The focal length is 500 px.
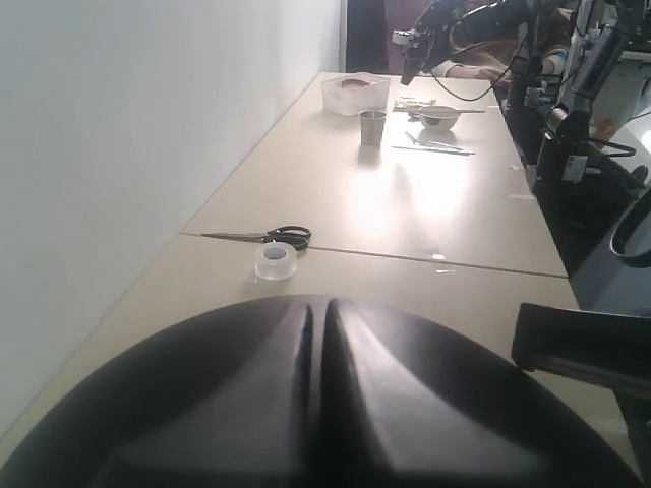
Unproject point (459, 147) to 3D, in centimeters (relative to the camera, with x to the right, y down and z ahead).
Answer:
(36.2, -19.7, 134.1)

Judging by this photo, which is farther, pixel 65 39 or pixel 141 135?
pixel 141 135

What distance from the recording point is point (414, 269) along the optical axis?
85.5 centimetres

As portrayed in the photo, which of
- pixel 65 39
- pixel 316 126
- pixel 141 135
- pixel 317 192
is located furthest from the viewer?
pixel 316 126

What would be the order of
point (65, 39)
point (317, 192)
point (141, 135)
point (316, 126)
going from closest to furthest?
point (65, 39) < point (141, 135) < point (317, 192) < point (316, 126)

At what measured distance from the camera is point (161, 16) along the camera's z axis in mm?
801

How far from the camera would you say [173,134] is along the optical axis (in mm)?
888

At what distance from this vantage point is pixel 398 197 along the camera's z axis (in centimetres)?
109.2

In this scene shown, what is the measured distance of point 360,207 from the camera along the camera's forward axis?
1.050 m

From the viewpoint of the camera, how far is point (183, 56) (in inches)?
35.04

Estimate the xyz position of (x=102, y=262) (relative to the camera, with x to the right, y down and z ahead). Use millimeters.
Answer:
(-318, 59, 723)

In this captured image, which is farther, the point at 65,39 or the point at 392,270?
the point at 392,270

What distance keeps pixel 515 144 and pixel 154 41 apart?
96.7 cm

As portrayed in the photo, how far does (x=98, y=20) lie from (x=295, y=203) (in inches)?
20.65

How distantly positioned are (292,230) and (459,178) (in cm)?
45.3

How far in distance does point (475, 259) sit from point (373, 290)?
0.207 meters

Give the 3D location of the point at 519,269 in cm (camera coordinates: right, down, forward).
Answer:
(33.1, 8.2, 85.2)

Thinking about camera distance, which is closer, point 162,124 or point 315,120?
point 162,124

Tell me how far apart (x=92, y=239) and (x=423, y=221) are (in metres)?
0.605

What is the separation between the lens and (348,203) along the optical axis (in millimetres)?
1068

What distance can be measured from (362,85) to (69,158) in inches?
49.80

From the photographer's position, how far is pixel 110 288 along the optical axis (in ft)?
2.464

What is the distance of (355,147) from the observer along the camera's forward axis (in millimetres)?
1358
